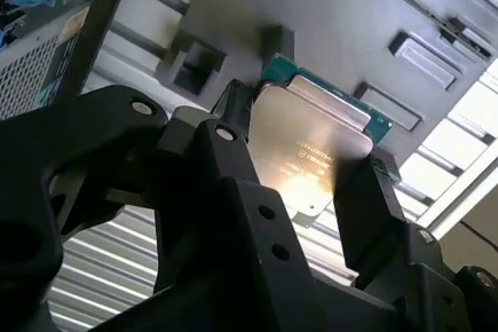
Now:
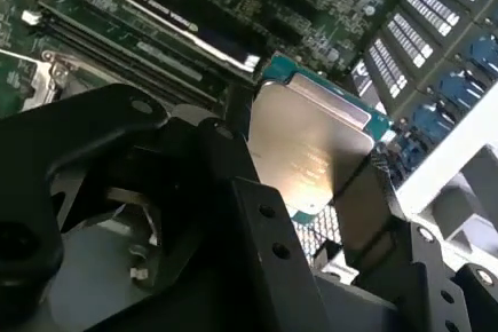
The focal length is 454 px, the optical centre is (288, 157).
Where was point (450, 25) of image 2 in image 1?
out of view
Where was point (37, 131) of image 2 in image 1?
on the gripper
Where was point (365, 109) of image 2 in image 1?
moved
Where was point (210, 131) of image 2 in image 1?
on the gripper
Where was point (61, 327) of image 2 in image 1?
on the gripper
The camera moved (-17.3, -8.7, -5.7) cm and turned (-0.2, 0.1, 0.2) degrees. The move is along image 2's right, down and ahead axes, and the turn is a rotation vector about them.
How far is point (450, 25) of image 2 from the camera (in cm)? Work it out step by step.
Same point in image 1: out of view, so can't triangulate
Estimated depth ≈ 22.8 cm
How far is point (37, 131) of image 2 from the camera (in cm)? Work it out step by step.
Same point in image 1: it moves with the camera, so can't triangulate
Estimated depth ≈ 8.2 cm
